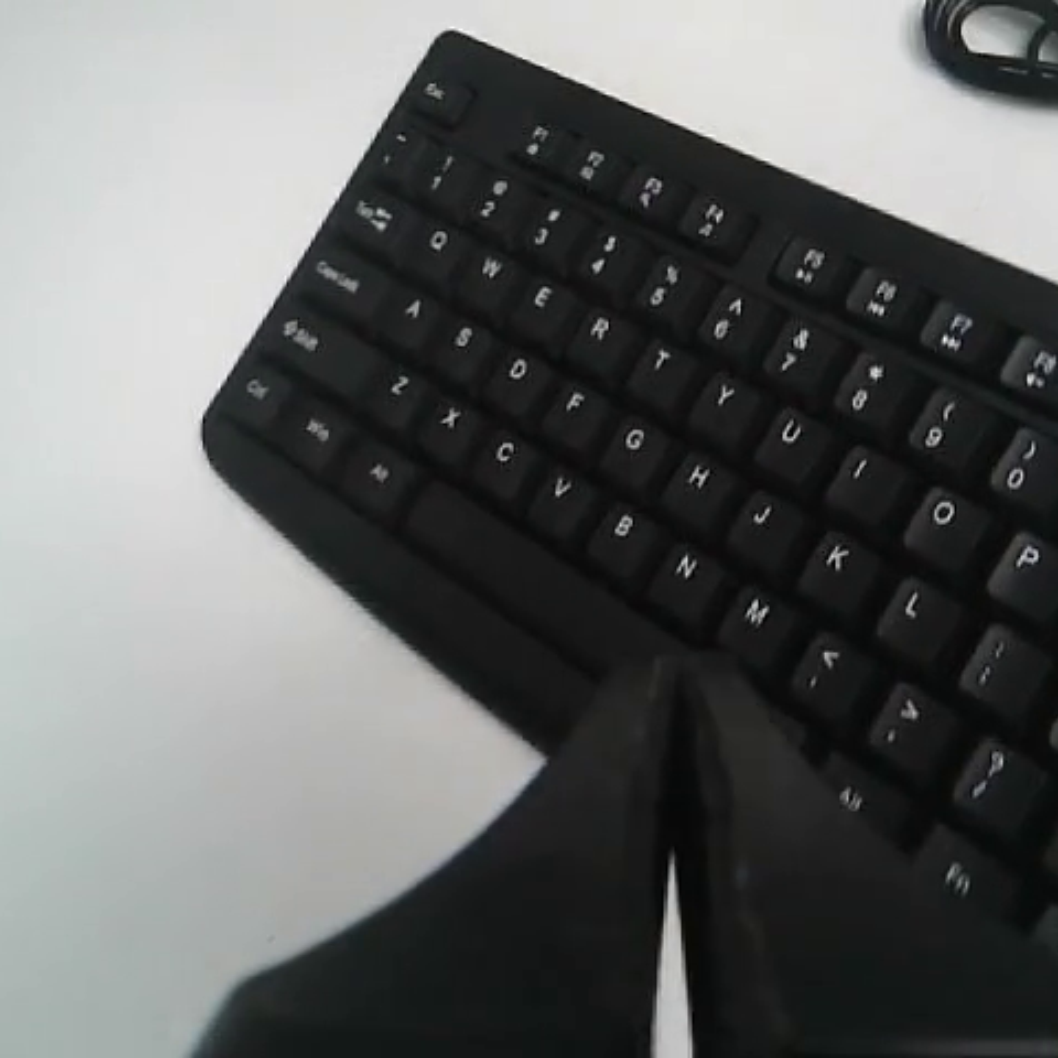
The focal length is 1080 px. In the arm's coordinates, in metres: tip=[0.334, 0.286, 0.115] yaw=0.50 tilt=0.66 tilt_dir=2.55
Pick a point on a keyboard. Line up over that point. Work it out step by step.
Keyboard: pixel (686, 417)
Spot straight below the gripper: (841, 762)
Offset right in the picture ≈ -0.036 m
Offset up in the picture ≈ 0.078 m
Picture right, in the arm's axes = (cos(yaw), sin(yaw)) = (cos(0.50), sin(0.50)) = (0.878, 0.479)
Picture up, in the arm's axes = (-sin(yaw), cos(yaw)) = (-0.479, 0.878)
Move = offset right × picture right + offset up × picture up = -0.036 × (0.878, 0.479) + 0.078 × (-0.479, 0.878) = (-0.069, 0.051) m
New position = tip + move = (0.334, 0.286) + (-0.069, 0.051) = (0.265, 0.337) m
Distance to move = √((-0.069)² + 0.051²) = 0.086 m
Lined up before the move (within 0.02 m)? 0.086 ≥ 0.02, so no
